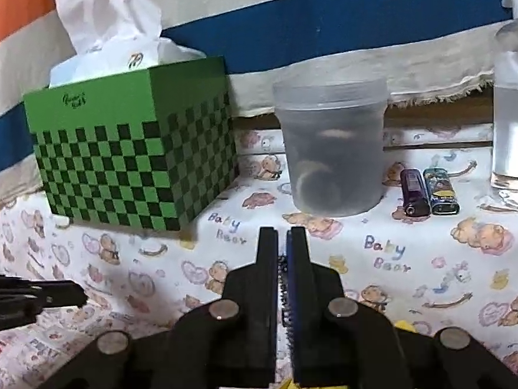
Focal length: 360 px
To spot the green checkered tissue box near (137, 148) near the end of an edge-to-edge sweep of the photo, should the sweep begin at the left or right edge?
right
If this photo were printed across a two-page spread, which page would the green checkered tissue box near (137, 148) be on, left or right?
left
